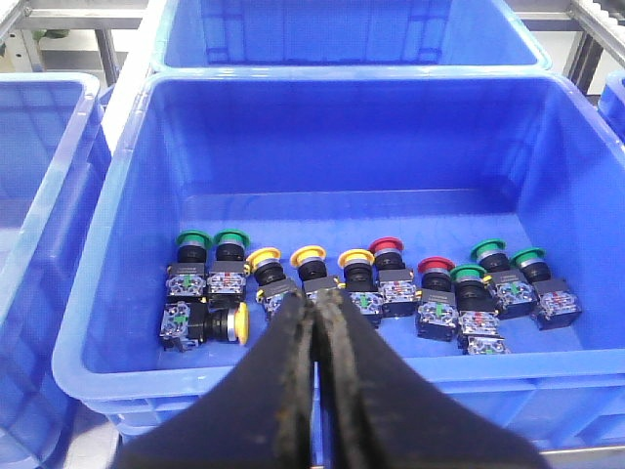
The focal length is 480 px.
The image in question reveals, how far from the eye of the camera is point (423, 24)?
0.779 metres

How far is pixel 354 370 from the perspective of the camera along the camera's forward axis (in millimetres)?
76

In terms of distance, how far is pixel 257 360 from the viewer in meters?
0.083

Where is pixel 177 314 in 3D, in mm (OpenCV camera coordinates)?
(-123, 92, 435)

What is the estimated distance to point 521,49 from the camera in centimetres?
55.5

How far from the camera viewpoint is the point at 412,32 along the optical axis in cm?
78.7

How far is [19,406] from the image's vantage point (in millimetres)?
321

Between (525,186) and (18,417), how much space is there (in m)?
0.527

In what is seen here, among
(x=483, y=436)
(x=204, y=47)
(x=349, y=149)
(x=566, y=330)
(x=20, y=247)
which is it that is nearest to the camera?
(x=483, y=436)

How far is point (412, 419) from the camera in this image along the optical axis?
0.203ft

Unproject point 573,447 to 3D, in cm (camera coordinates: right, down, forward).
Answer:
(20.5, 18.5, 38.0)

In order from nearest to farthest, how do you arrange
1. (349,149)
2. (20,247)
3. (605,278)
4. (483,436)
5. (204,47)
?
(483,436)
(20,247)
(605,278)
(349,149)
(204,47)

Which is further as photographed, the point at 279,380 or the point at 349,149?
the point at 349,149

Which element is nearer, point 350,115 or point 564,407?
point 564,407

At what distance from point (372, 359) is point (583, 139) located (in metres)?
0.449

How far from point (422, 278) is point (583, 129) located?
204 mm

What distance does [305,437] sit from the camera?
78mm

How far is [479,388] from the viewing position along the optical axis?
29.1 centimetres

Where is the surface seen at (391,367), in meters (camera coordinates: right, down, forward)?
(0.013, 0.025, 0.078)

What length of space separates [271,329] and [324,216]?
1.537ft

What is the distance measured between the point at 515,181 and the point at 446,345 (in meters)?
0.233

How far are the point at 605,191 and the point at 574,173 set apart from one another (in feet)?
0.157

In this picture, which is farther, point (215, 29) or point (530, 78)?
point (215, 29)
